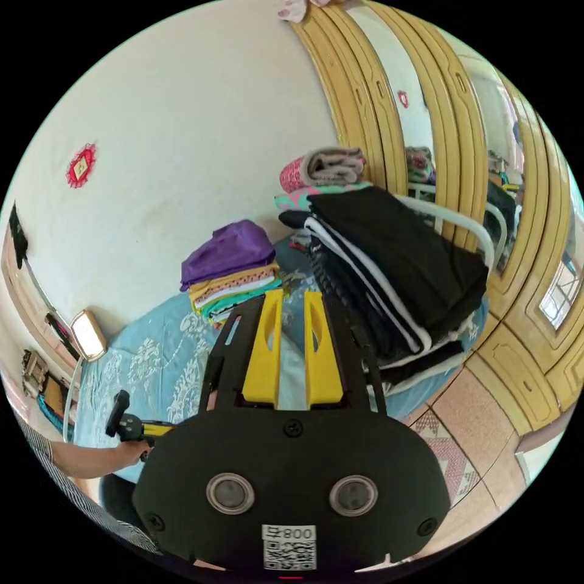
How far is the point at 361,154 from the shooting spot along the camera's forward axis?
0.413 m

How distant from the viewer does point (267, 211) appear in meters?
0.728

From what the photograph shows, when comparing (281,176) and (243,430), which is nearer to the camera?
(243,430)

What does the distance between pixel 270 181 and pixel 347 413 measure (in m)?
0.836

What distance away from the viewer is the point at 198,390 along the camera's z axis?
354 millimetres

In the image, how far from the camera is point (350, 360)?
0.072 meters

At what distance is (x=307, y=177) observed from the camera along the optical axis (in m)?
0.396

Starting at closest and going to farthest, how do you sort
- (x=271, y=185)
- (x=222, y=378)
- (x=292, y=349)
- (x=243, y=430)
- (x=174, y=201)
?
(x=243, y=430), (x=222, y=378), (x=292, y=349), (x=174, y=201), (x=271, y=185)

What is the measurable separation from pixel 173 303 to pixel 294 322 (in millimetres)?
621

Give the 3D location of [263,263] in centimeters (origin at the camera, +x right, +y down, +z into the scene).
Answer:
(-8.1, -8.9, 43.8)

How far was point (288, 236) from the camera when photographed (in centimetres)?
82.4

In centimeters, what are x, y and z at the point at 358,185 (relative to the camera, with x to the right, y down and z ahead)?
(19.2, -34.1, 43.9)

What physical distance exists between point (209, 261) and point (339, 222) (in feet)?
1.100

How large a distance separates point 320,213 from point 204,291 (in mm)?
317

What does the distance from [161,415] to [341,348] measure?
53.0 cm

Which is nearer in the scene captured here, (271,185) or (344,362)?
(344,362)

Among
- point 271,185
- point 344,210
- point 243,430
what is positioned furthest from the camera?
point 271,185

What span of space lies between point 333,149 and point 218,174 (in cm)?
47.3

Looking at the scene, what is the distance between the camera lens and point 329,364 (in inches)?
2.80

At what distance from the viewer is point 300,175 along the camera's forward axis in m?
0.399

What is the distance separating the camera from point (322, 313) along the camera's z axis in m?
0.097

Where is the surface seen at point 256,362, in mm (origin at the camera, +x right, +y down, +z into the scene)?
(-17, 28, 71)

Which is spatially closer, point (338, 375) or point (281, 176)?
point (338, 375)
